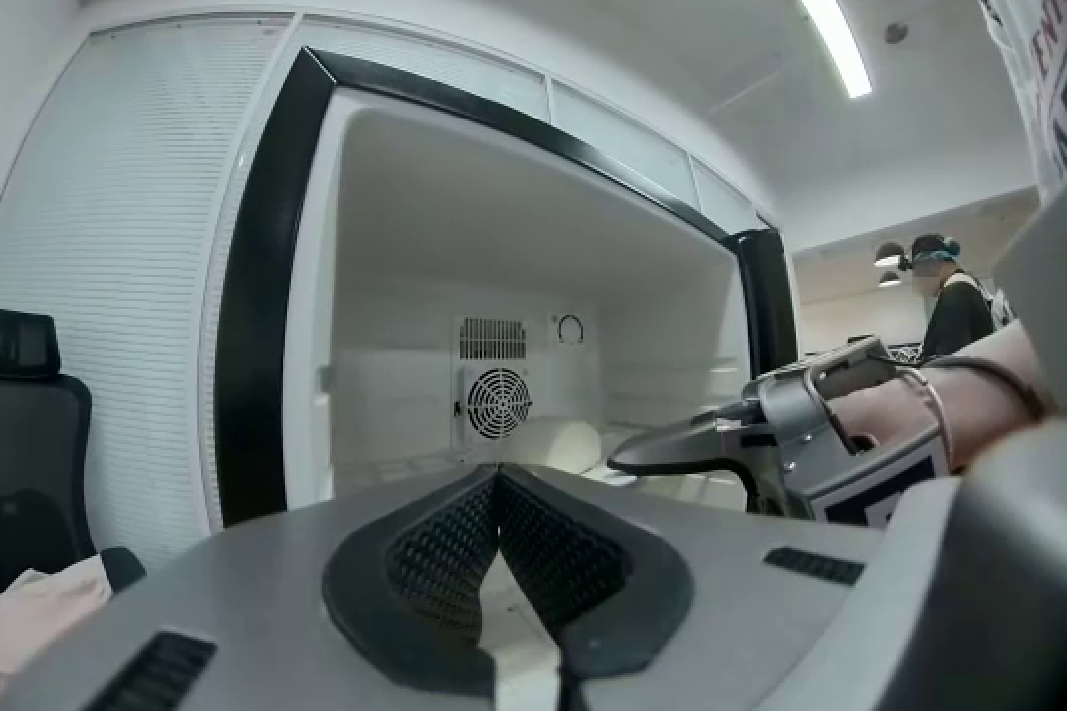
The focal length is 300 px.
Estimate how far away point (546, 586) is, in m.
0.076
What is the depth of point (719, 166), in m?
1.832
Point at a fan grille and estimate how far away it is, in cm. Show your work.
Position in the image: (492, 405)
Edge pixels: (473, 427), (522, 378)
Size in the image = sqrt((522 - 473)^2 + (427 - 378)^2) = 69 px
Actual size ≈ 7.9 cm
Depth = focal length * actual size / size in the image = 300 * 7.9 / 69 = 34.3 cm
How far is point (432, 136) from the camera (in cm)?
11.6
